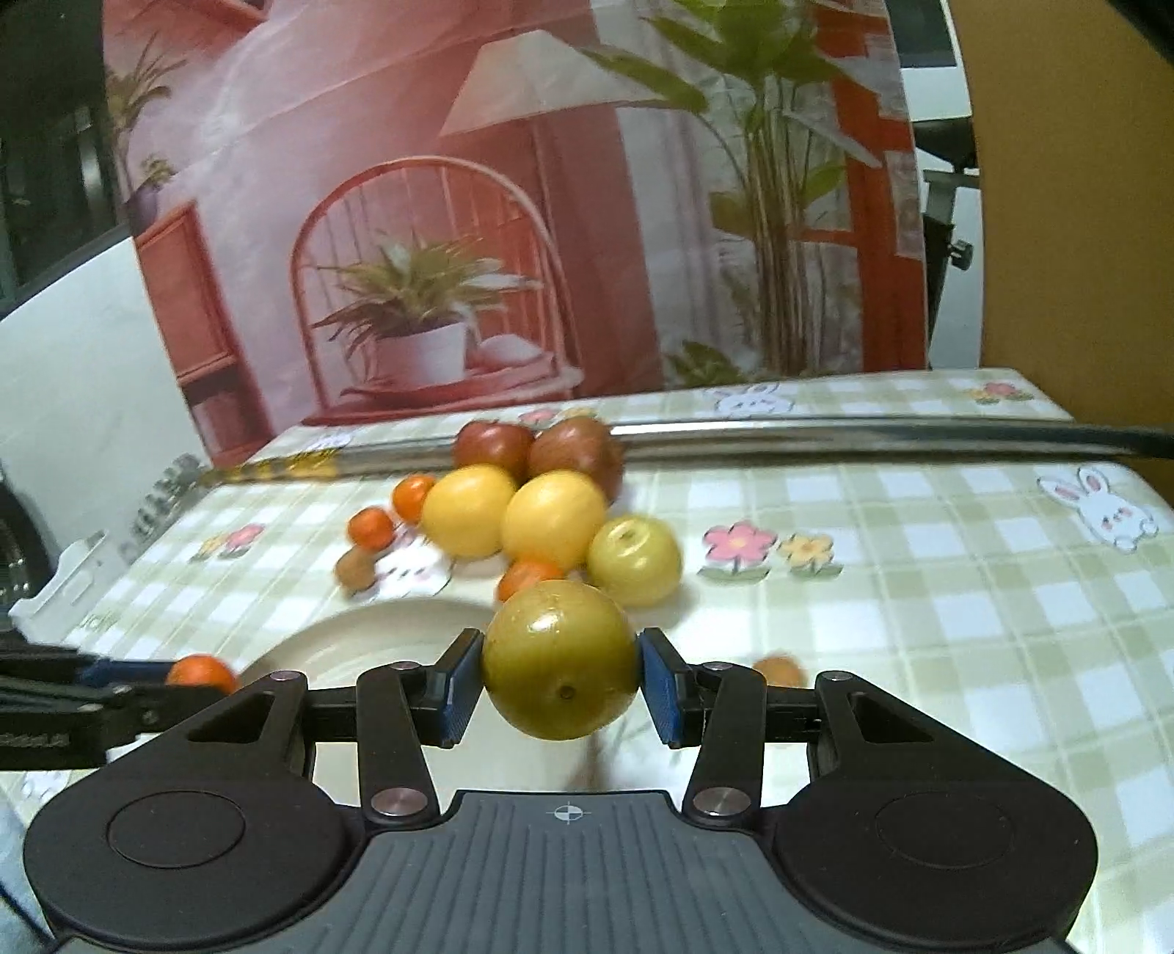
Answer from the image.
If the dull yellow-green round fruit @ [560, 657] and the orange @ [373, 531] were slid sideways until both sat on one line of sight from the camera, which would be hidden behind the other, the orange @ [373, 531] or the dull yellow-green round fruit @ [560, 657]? The orange.
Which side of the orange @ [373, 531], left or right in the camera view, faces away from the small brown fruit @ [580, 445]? Left.
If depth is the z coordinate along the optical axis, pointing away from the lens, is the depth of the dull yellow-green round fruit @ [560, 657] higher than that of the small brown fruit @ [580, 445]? No.
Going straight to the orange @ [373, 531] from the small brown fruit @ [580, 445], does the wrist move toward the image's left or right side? Left.
